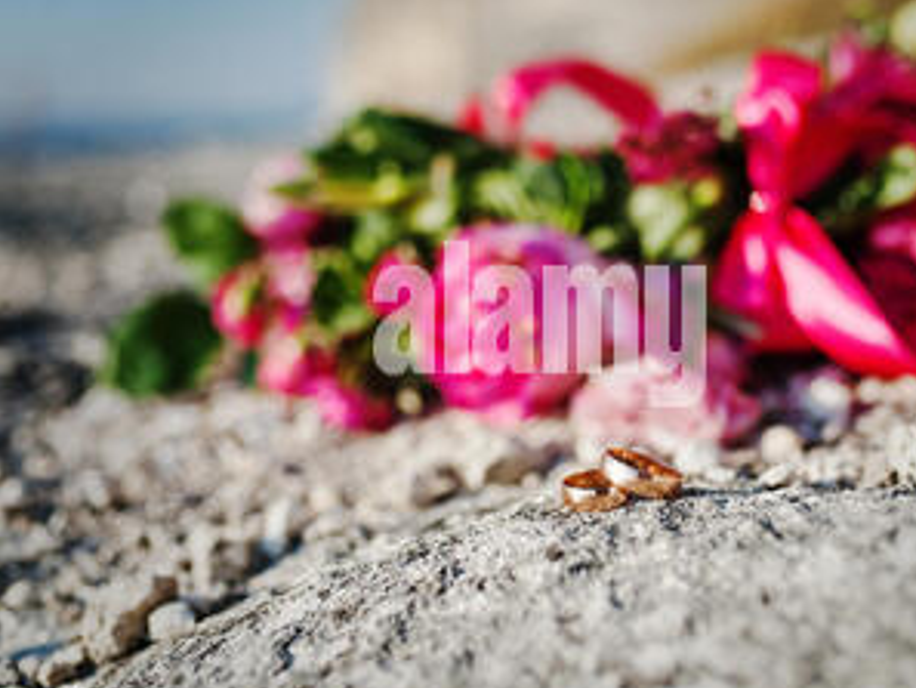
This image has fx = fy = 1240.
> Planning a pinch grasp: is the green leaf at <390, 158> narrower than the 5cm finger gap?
yes
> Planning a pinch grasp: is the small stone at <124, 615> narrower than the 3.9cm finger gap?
yes
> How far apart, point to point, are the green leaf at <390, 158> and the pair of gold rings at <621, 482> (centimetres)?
Somewhere around 18.0cm.
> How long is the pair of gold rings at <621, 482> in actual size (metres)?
It's 0.033m long.
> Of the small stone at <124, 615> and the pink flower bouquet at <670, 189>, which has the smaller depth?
The small stone is the nearer one.
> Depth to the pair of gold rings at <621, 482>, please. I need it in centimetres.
The camera is 34.2cm from the pair of gold rings at <621, 482>.
